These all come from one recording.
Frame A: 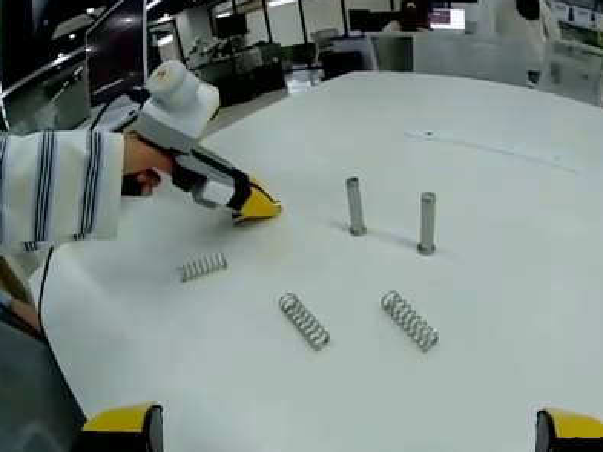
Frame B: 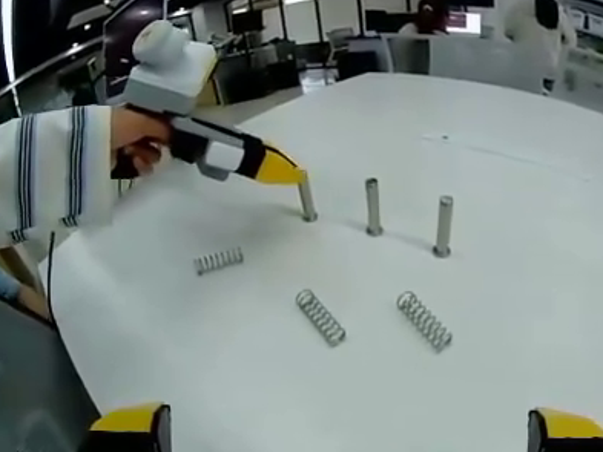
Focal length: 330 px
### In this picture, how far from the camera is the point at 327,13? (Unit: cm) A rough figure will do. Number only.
498

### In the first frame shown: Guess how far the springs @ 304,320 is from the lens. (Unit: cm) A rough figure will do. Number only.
24

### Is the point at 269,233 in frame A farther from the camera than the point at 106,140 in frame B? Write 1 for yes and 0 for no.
1

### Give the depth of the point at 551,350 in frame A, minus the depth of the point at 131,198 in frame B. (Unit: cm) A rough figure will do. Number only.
-38

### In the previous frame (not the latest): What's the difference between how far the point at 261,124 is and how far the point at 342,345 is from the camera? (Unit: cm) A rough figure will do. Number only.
51

